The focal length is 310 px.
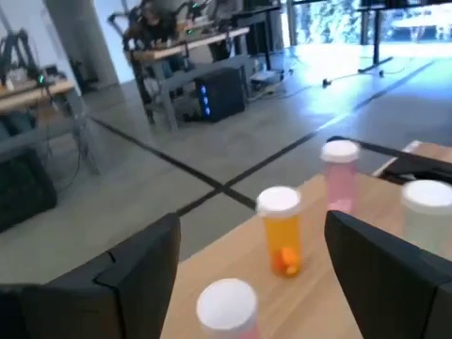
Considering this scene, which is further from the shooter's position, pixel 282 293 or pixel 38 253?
pixel 38 253

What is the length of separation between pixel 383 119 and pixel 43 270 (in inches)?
106.18

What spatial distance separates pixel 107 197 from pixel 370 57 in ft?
12.344

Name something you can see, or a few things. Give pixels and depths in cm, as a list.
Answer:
- pink bottle [226, 306]: 12.8 cm
- orange bottle [279, 231]: 19.4 cm

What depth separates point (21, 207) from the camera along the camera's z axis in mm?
2222

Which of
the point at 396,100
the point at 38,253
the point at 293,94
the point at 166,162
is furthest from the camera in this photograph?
the point at 293,94

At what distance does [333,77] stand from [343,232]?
4.083m

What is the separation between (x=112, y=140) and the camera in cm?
337.8

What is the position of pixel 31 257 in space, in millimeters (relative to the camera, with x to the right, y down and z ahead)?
(-1193, 541, 1842)

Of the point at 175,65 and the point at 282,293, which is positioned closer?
the point at 282,293

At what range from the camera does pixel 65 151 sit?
10.847 feet

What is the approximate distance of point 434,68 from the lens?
3.408 meters

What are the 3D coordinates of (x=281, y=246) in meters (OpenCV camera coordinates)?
(0.036, 0.051, 0.202)

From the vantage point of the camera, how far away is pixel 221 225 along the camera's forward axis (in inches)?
69.90

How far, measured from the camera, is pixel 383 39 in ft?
13.195

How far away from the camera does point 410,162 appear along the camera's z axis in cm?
54.8

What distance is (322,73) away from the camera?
13.149ft

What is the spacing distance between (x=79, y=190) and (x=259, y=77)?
8.226 ft
